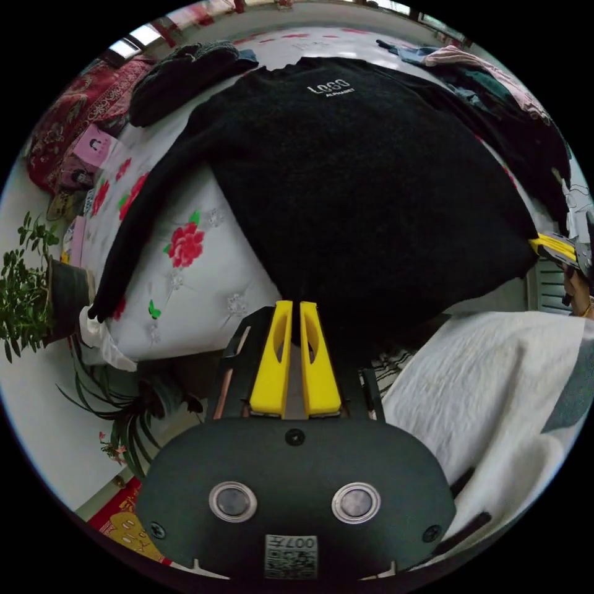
is pixel (177, 381) nearer to camera compared to pixel (167, 307)
(yes/no) No
Need depth of pixel (233, 273) from the camera. I need it in cm. About 24.7 cm
Distance of pixel (210, 229) from the lens? I need it in cm. About 25.5 cm
Find the depth of pixel (166, 226). I need it in cm. About 26.6 cm
Would you say pixel (177, 176) sits under 50 cm away from the camera? (yes/no) Yes
Straight-line distance, pixel (233, 273) to pixel (166, 226)? I need it in cm. About 19.8 cm
Compute the depth of pixel (197, 218) in camera coordinates. I need it in cm. About 25.8 cm
